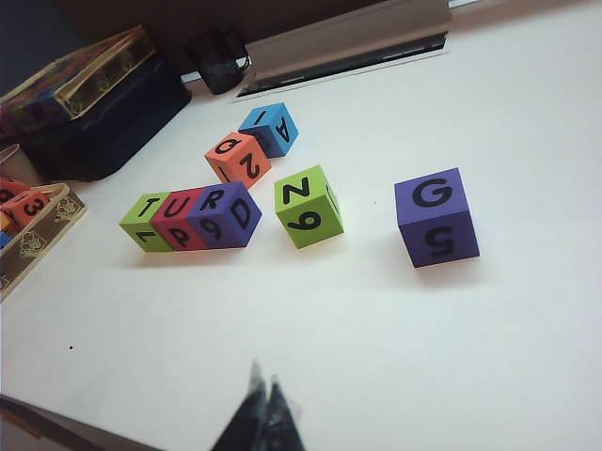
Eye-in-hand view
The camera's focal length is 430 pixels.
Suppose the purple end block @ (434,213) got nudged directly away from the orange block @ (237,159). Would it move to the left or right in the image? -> right
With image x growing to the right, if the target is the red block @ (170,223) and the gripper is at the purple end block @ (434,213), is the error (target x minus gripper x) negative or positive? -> negative
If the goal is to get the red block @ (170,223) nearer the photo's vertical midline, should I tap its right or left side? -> left
